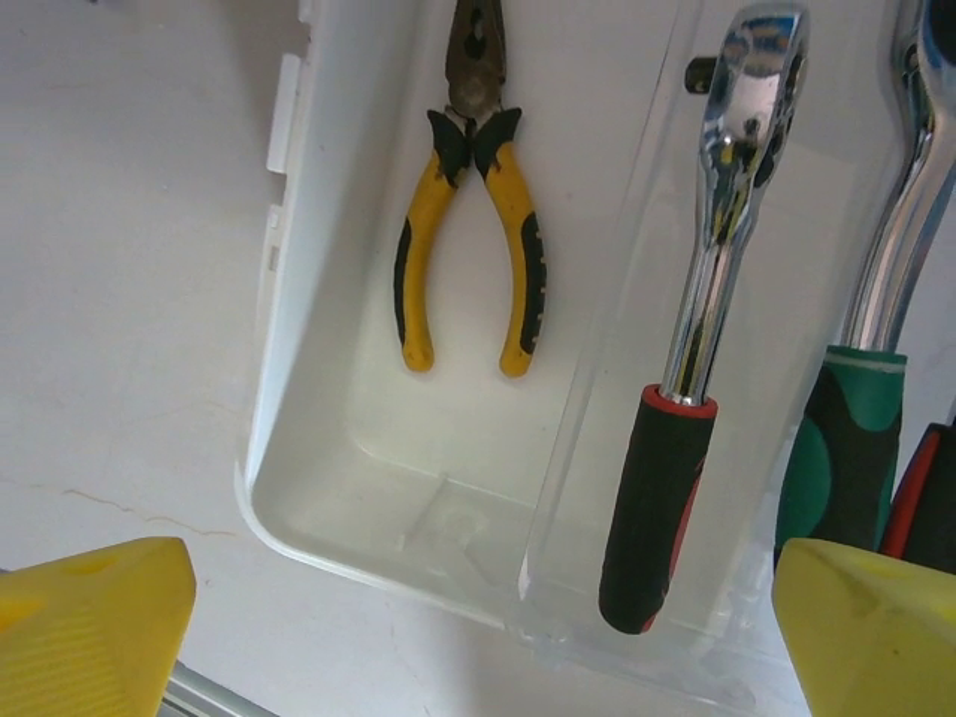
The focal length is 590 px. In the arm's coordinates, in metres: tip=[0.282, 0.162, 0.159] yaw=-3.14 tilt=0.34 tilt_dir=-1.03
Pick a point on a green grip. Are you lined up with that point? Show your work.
Green grip: at (859, 418)
Spot straight below the gripper: (545, 381)
Gap right in the picture ≈ 0.076 m
Gap up in the picture ≈ 0.014 m, after correcting for the viewing angle (in raw pixels, the point is below the landing spot)
Picture right, in the arm's axes = (cos(yaw), sin(yaw)) = (cos(-3.14), sin(-3.14)) = (-1.000, -0.002)
Picture up, in the arm's axes = (-sin(yaw), cos(yaw)) = (0.002, -1.000)
Move = gap right · picture right + gap up · picture up = 0.076 · (-1.000, -0.002) + 0.014 · (0.002, -1.000) = (-0.076, -0.014) m
Goal = tip + move = (0.282, 0.162) + (-0.076, -0.014) = (0.206, 0.148) m
Length of the move = √((-0.076)² + (-0.014)²) = 0.077 m
Lined up (within 0.02 m)? 0.077 ≥ 0.02, so no
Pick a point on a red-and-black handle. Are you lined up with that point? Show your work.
Red-and-black handle: at (928, 492)
Spot straight below the gripper: (545, 381)
Gap right in the picture ≈ 0.093 m
Gap up in the picture ≈ -0.003 m
Picture right, in the arm's axes = (cos(yaw), sin(yaw)) = (cos(-3.14), sin(-3.14)) = (-1.000, -0.002)
Picture up, in the arm's axes = (-sin(yaw), cos(yaw)) = (0.002, -1.000)
Move = gap right · picture right + gap up · picture up = 0.093 · (-1.000, -0.002) + (-0.003) · (0.002, -1.000) = (-0.093, 0.003) m
Goal = tip + move = (0.282, 0.162) + (-0.093, 0.003) = (0.189, 0.165) m
Length of the move = √((-0.093)² + 0.003²) = 0.093 m
Lined up (within 0.02 m)? 0.093 ≥ 0.02, so no
